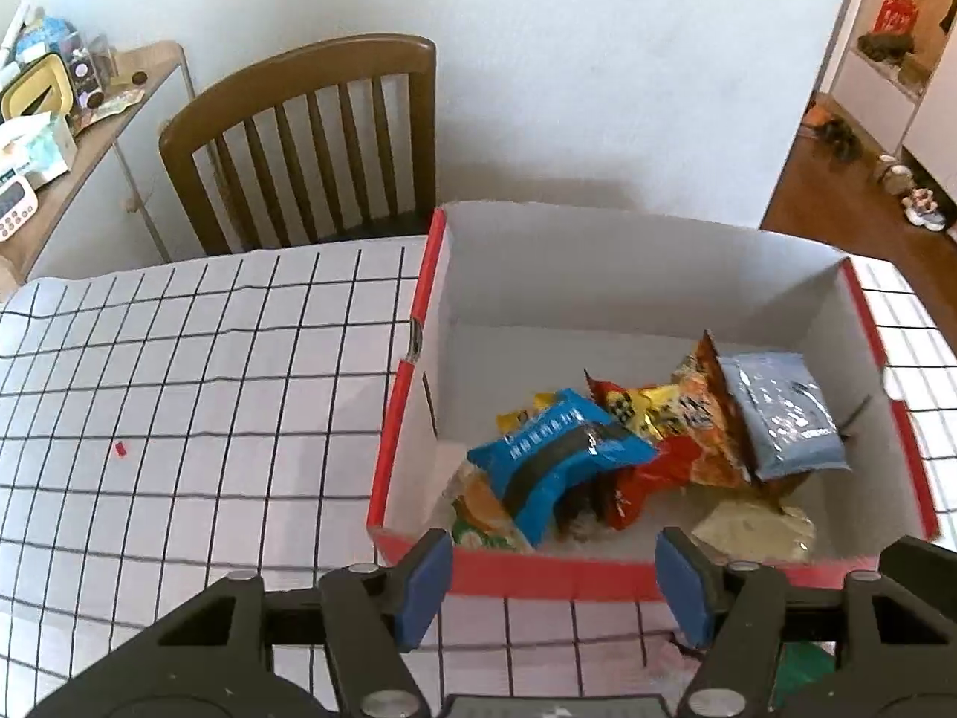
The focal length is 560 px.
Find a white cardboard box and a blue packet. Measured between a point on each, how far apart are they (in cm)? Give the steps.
White cardboard box: pixel (529, 296), depth ≈ 38.9 cm
Blue packet: pixel (574, 440), depth ≈ 28.9 cm
Difference in the image plane ≈ 10.0 cm
Depth difference = 38.9 - 28.9 = 10.0 cm
Straight-line distance = sqrt(difference in the image plane^2 + depth difference^2) = sqrt(10.0^2 + 10.0^2) = 14.1 cm
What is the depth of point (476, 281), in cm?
37.6
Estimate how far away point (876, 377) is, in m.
0.300
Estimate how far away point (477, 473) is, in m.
0.317
